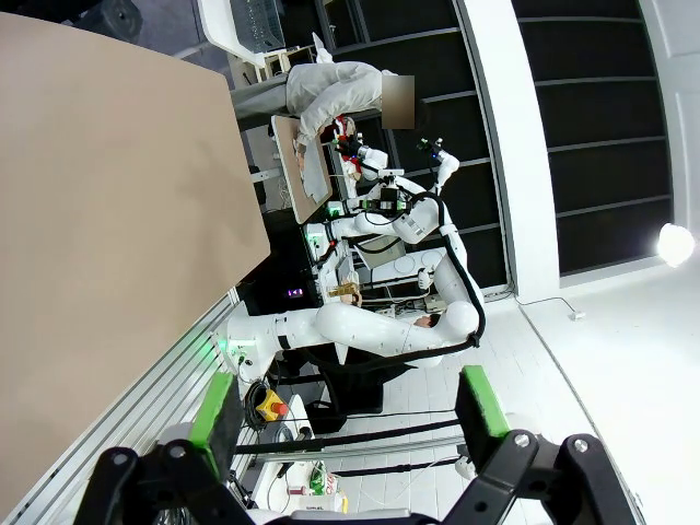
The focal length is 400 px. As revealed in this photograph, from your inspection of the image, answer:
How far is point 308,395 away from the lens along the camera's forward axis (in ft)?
12.680

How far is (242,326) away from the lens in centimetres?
112.5

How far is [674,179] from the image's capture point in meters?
4.085

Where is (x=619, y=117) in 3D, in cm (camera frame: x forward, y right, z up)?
(400.0, 350.5, 198.6)

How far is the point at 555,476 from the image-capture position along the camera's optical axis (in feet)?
0.285

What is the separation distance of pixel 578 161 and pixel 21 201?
17.442ft

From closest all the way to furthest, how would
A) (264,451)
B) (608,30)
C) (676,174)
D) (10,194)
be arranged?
(10,194) → (264,451) → (608,30) → (676,174)

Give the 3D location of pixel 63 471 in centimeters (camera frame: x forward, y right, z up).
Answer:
(46.7, -46.4, -32.7)

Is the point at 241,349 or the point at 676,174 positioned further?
the point at 676,174

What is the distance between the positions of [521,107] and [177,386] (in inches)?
182.62

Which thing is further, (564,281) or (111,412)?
(564,281)

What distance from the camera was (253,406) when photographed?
45.59 inches

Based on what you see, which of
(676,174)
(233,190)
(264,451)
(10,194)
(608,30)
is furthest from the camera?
(676,174)

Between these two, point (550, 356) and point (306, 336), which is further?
point (550, 356)

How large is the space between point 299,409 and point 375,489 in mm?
1673

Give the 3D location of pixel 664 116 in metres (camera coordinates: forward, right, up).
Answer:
(3.851, 4.303, 2.108)

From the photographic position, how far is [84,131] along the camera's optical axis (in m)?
0.503

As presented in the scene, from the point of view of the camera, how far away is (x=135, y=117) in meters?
0.640

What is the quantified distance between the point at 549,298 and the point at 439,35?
3618 millimetres

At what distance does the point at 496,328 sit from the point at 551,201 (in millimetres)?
1730

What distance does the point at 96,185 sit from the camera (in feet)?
1.737

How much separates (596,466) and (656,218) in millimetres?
6161

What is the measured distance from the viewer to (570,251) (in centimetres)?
473.7
